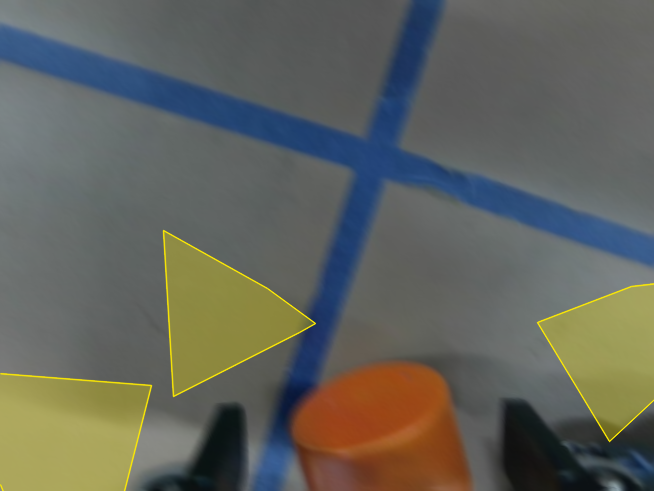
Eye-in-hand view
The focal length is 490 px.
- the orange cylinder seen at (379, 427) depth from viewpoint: 139 millimeters
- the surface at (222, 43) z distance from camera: 146 millimeters
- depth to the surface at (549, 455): 115 millimeters
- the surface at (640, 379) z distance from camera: 172 millimeters
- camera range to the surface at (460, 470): 146 millimeters
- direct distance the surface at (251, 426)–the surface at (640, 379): 138 millimeters
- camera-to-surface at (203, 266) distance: 155 millimeters
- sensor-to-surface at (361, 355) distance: 163 millimeters
